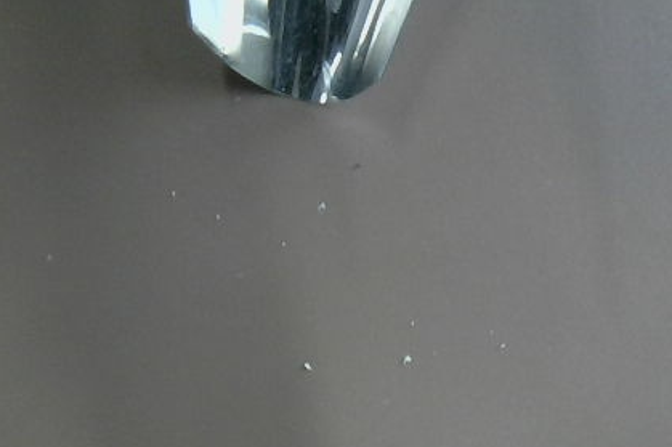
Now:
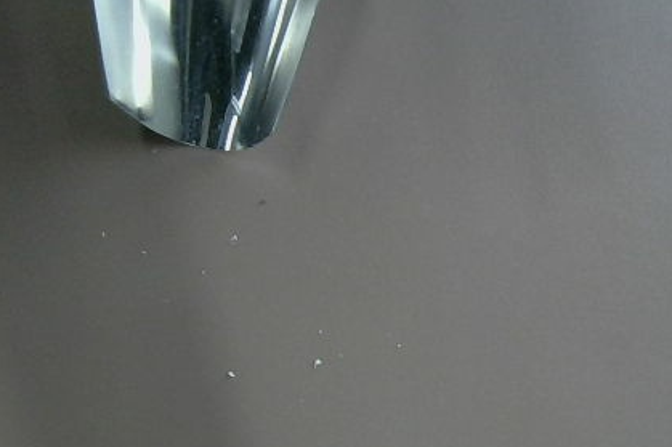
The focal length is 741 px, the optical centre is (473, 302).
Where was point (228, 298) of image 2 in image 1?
[310, 277]
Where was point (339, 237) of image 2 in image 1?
[443, 213]
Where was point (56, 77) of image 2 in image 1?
[133, 7]
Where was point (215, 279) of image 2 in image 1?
[297, 254]
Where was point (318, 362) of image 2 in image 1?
[408, 359]
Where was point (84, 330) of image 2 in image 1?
[144, 303]
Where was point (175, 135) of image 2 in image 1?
[263, 80]
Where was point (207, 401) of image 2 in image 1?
[278, 395]
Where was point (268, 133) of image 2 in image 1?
[371, 84]
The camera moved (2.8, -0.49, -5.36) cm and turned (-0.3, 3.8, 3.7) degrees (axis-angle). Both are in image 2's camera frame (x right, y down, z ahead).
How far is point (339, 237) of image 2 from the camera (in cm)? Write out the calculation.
In image 1: (443, 213)
Lens distortion: small
With the camera's turn undone = (443, 213) rotated by (0.3, -3.8, -3.7) degrees = (388, 212)
Disparity in x = 388 - 339 = 49 px
Pixels from centre = 388 - 473 = -85 px
Depth = (focal length · move right - pixels from centre · move ahead) / disparity = (741 · 2.8 - (-85) · (-5.36)) / 49 = (2074.8 - 455.6) / 49 = 1619.2 / 49 = 33.0 cm
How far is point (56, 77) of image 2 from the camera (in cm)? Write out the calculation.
In image 1: (133, 7)
Lens distortion: small
With the camera's turn undone = (133, 7) rotated by (0.3, -3.8, -3.7) degrees = (51, 17)
Disparity in y = 17 - 77 = -60 px
Pixels from centre = 17 - 302 = -285 px
Depth = (focal length · move down - pixels from centre · move ahead) / disparity = (741 · (-0.49) - (-285) · (-5.36)) / (-60) = (-363.09 - 1527.6) / (-60) = -1890.69 / (-60) = 31.5 cm
